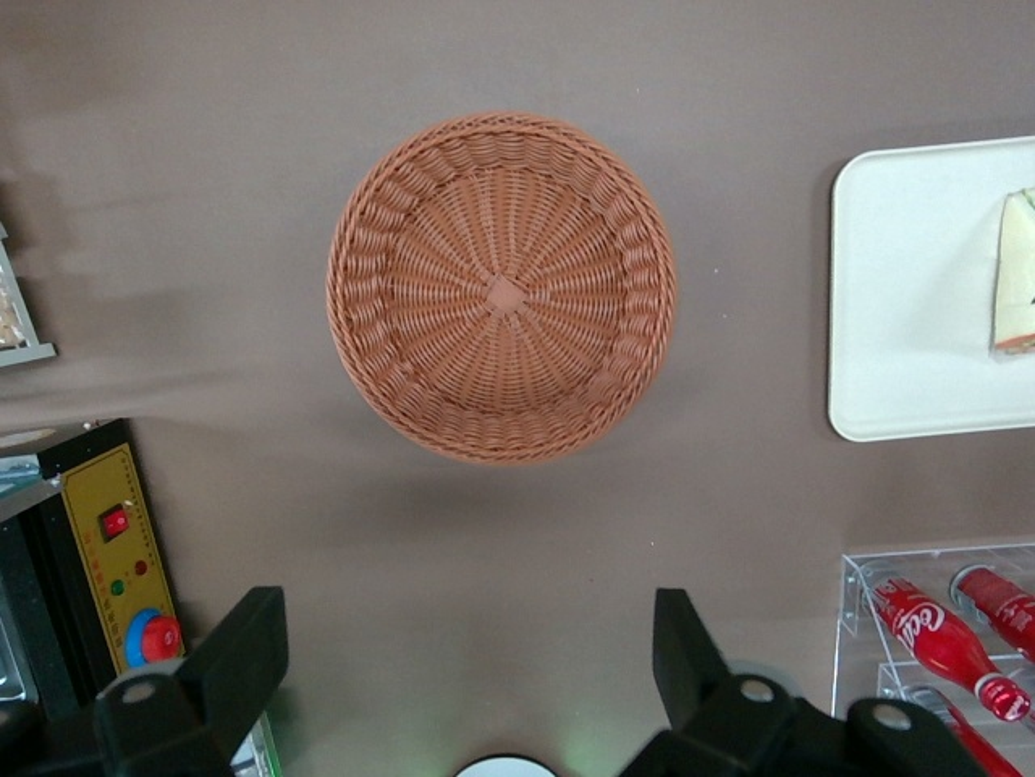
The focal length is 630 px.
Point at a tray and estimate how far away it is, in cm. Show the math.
Position in the image: (914, 246)
Edges: (931, 146), (931, 434)
Apparent span = 434 - 146 = 288 px
Real span ≈ 26.7 cm
Depth = focal length · real span / apparent span = 630 · 26.7 / 288 = 58.4 cm
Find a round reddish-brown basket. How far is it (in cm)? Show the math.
Position in the image: (502, 275)
Edges: (500, 114), (500, 462)
Apparent span = 462 - 114 = 348 px
Real span ≈ 28.9 cm
Depth = focal length · real span / apparent span = 630 · 28.9 / 348 = 52.3 cm
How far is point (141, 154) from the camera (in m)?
0.553
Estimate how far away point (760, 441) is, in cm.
61.4
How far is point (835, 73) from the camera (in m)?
0.540
